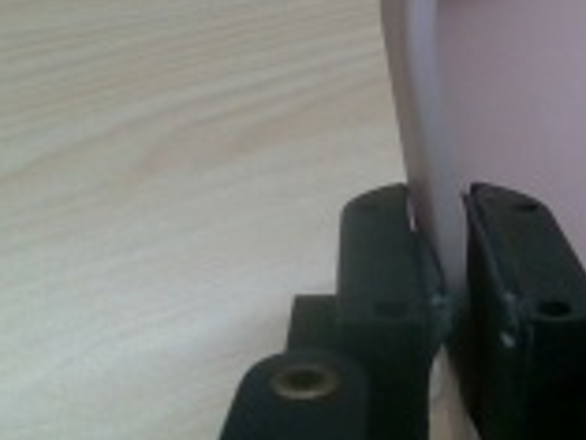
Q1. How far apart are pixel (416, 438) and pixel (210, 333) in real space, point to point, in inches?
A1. Approx. 7.9 in.

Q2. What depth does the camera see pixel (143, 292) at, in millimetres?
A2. Approx. 277 mm.

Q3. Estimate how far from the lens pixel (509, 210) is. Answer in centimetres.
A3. Approx. 9.8 cm.

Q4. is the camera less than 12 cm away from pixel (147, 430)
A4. No.

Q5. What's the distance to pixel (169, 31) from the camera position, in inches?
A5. Approx. 11.8 in.

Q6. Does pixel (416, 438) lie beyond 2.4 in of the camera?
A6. Yes.

